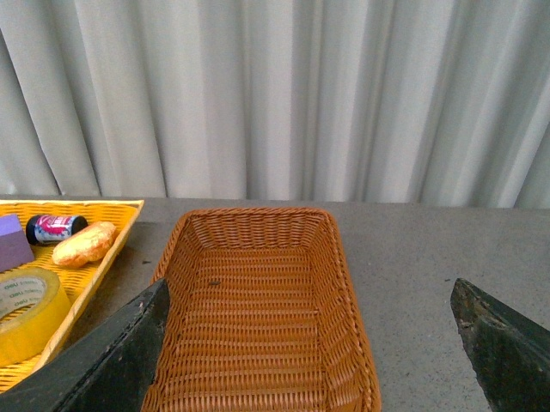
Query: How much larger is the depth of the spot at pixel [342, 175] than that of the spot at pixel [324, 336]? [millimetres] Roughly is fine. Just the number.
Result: 306
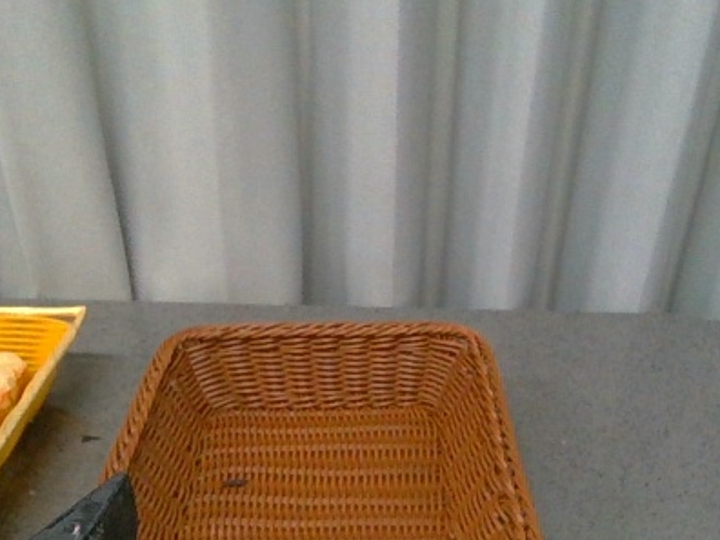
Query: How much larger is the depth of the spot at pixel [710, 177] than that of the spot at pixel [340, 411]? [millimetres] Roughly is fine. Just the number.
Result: 148
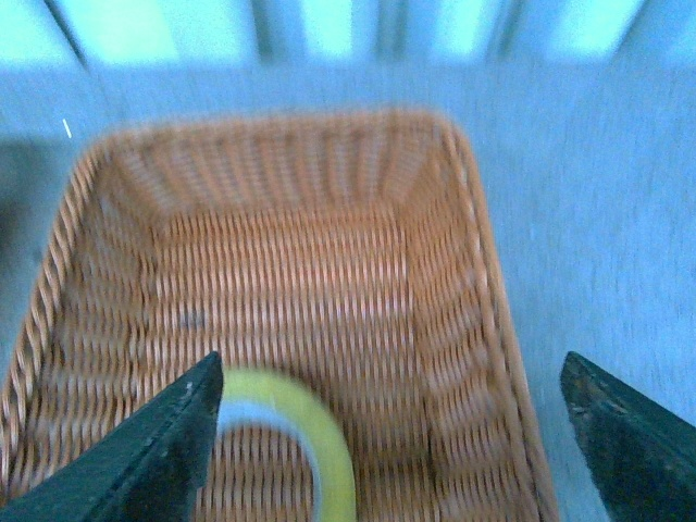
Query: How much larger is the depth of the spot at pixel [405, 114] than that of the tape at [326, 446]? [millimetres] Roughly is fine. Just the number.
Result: 87
